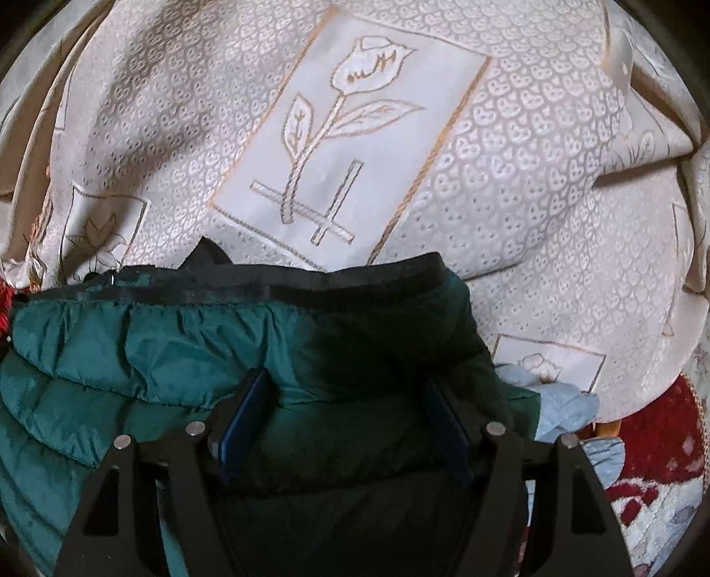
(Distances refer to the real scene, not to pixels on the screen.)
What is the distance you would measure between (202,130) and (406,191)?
15.2 cm

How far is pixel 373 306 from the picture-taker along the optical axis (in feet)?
0.335

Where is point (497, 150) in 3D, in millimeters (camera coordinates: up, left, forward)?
(76, -77, 104)

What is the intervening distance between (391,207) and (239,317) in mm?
92

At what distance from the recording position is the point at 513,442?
0.063 meters

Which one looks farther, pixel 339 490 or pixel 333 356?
pixel 333 356

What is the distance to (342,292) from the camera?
0.335 feet

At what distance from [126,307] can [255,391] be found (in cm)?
9.7

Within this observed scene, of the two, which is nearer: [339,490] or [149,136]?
[339,490]

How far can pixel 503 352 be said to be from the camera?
6.80 inches

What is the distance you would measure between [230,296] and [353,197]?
0.081 m

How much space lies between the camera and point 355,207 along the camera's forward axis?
0.139 meters

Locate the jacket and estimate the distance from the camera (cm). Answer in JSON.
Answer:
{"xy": [155, 346], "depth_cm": 11.4}

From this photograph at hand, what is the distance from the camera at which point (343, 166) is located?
0.135 meters

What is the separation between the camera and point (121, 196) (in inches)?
5.87

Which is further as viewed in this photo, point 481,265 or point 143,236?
point 143,236

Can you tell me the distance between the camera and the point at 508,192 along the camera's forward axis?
0.109 meters

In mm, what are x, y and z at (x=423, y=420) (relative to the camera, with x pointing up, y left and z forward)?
(-48, -33, 101)
